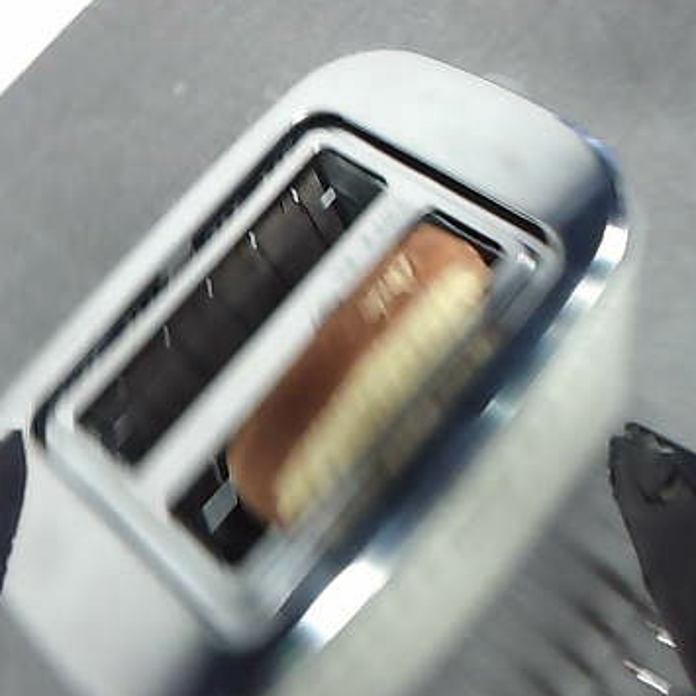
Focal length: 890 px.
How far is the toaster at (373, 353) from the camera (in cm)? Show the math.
Physical size ≈ 24.6 cm
Edges: (77, 693), (571, 128)
Apparent size = √((571 − 77)² + (693 − 128)²) = 751 px
Distance from the camera = focal length × physical size ÷ apparent size = 890 × 24.6 ÷ 751 = 29.2 cm
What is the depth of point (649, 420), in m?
0.44
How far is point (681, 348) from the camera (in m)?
0.45
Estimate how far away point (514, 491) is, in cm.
33.7
